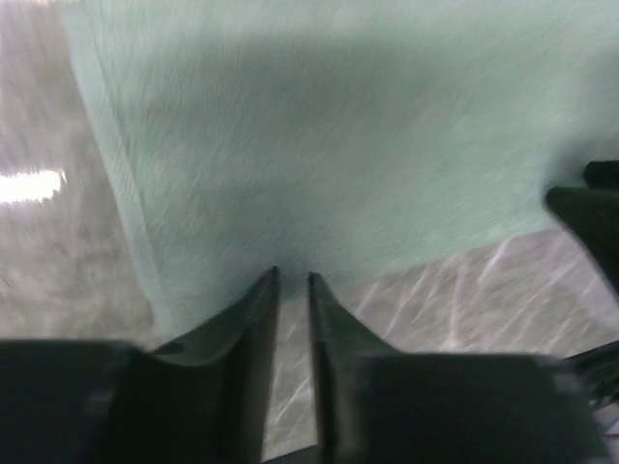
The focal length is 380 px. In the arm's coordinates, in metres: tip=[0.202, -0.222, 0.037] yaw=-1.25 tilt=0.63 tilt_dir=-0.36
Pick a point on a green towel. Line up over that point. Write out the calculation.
Green towel: pixel (349, 140)
Going straight down, the gripper lands at: (269, 250)
Error right in the image ~ 0.037 m
Error up in the image ~ 0.048 m
Image right, in the arm's axes = (cos(yaw), sin(yaw)) = (cos(-1.25), sin(-1.25)) = (0.315, -0.949)
Image up, in the arm's axes = (-sin(yaw), cos(yaw)) = (0.949, 0.315)
Move = error right * image right + error up * image up = 0.037 * (0.315, -0.949) + 0.048 * (0.949, 0.315) = (0.057, -0.020) m
Target = tip + move = (0.202, -0.222) + (0.057, -0.020) = (0.259, -0.242) m
Distance to move = sqrt(0.057**2 + (-0.020)**2) = 0.060 m
Already lined up (within 0.02 m)? 0.060 >= 0.02, so no
